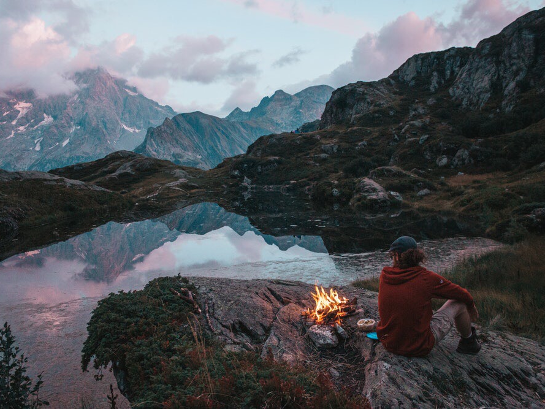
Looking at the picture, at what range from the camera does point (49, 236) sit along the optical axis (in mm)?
29230

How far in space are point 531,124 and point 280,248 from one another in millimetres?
58522

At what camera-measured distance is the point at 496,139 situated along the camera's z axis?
5307cm

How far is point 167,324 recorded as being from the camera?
7.92 metres

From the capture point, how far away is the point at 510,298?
10.3m

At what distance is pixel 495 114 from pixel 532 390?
78.9 m

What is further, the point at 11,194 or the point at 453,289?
the point at 11,194

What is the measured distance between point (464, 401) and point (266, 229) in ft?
91.3

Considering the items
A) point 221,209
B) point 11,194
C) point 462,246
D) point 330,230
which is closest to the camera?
point 462,246

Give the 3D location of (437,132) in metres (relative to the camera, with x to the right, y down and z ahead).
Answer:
(37.84, -16.47, 66.87)

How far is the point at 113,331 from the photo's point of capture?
7.74m

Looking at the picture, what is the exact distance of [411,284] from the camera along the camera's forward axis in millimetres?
5921

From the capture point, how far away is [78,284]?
16.7m

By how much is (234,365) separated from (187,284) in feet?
19.0

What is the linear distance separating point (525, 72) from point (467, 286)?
80381 mm

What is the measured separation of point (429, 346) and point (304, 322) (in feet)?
12.0

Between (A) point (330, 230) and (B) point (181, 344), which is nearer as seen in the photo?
(B) point (181, 344)

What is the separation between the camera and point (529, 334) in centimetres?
804

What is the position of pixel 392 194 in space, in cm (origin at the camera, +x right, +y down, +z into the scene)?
(1751, -152, 4238)

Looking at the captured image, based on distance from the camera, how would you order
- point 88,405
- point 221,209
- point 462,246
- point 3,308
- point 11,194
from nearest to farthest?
point 88,405 < point 3,308 < point 462,246 < point 11,194 < point 221,209

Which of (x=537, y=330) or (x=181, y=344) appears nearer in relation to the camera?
(x=181, y=344)

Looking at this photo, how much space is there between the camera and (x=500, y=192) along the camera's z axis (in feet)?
99.2

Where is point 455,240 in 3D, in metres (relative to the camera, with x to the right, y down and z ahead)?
(14.29, 2.77, 22.75)
